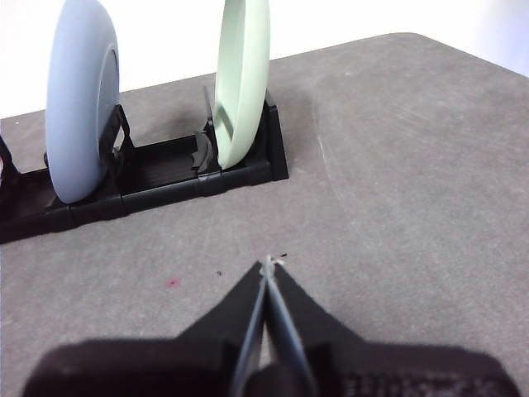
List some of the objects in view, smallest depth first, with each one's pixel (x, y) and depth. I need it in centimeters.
- light green plate: [241, 78]; 28.7 cm
- light blue plate: [83, 94]; 28.8 cm

